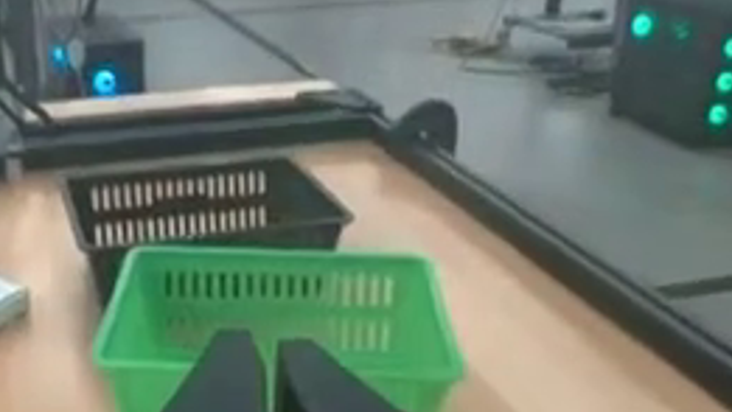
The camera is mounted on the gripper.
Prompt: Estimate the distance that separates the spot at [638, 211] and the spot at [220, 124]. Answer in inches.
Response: My estimate is 93.5 inches.

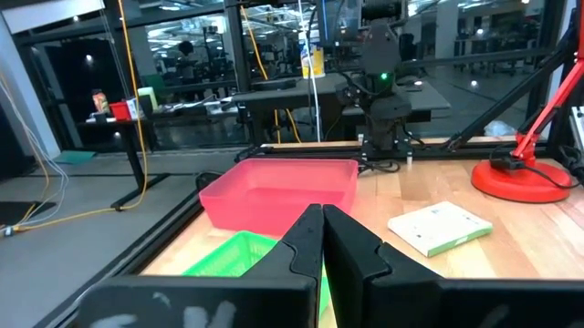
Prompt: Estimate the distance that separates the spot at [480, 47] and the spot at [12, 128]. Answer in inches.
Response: My estimate is 211.3 inches.

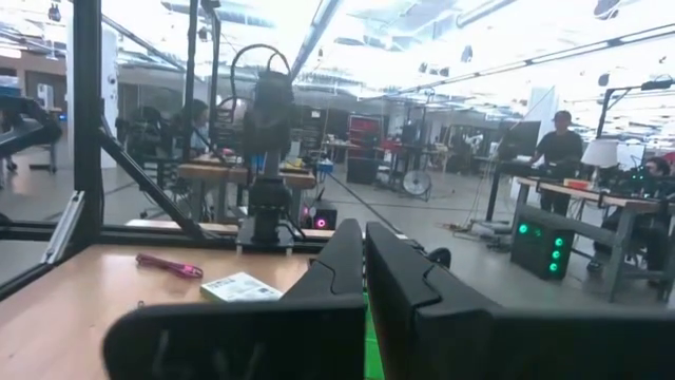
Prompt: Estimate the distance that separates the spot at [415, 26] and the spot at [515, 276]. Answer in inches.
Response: My estimate is 143.2 inches.

